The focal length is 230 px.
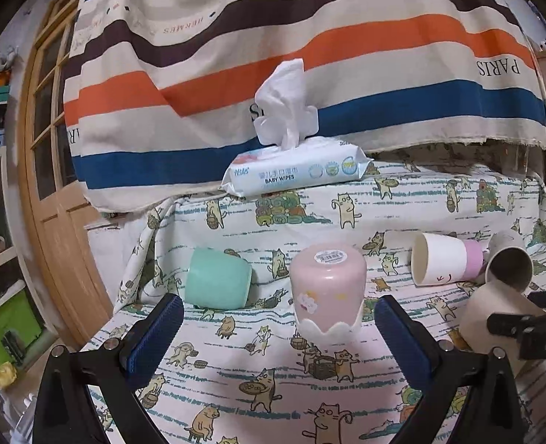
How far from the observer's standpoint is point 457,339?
16.4cm

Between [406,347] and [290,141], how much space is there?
0.318 metres

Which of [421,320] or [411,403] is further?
[421,320]

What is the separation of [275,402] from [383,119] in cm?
43.5

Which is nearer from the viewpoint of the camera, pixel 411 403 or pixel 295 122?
pixel 411 403

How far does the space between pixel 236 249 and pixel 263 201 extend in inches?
3.64

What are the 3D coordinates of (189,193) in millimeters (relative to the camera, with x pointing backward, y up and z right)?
(-367, 48, -142)

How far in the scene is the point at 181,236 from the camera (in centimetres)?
36.2

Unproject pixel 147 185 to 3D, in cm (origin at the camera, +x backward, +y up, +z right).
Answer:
(-34.7, 6.5, -21.9)

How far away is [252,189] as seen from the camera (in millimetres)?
319

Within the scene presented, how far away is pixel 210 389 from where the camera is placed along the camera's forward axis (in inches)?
6.84

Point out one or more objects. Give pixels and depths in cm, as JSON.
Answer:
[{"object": "cat-print cloth", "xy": [278, 397], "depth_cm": 16.0}]

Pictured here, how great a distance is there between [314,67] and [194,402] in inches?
19.32

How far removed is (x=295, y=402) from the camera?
0.150 metres

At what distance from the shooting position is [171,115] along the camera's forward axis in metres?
0.306

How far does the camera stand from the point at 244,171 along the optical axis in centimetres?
30.9

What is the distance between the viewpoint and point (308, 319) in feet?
0.718

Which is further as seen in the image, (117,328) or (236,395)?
(117,328)
